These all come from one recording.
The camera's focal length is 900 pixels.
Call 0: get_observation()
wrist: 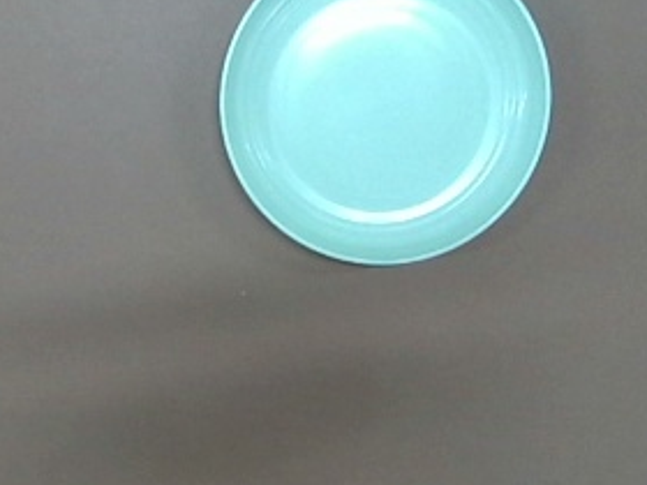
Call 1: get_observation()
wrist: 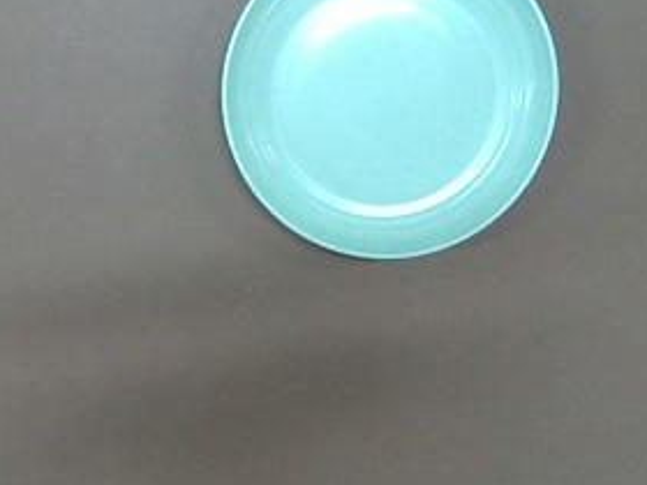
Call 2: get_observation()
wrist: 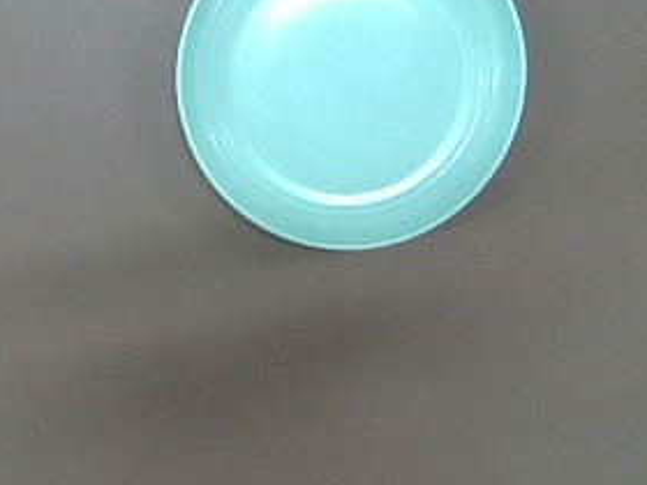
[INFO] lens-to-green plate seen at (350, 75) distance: 52.7 centimeters.
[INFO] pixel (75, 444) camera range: 56.0 centimeters.
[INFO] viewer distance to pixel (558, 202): 56.2 centimeters.
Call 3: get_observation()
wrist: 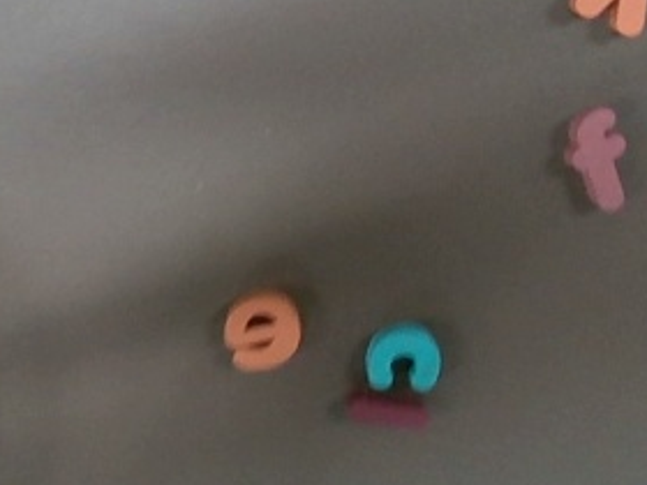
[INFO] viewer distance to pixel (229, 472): 32.3 centimeters.
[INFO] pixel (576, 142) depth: 29.0 centimeters.
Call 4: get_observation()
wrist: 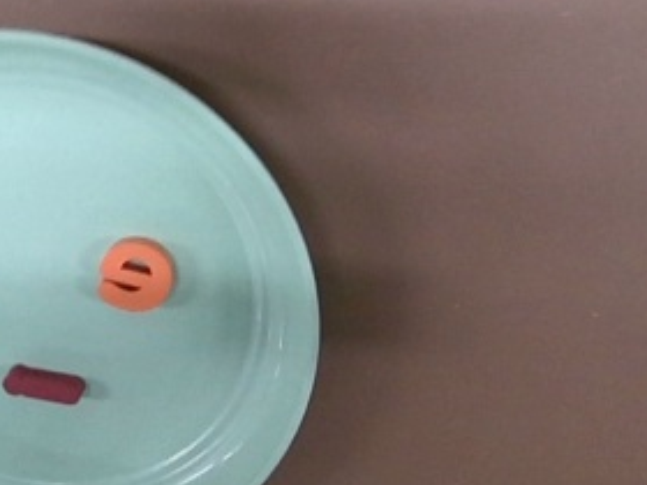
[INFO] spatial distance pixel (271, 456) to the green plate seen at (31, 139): 13.5 centimeters.
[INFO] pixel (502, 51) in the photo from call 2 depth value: 51.9 centimeters.
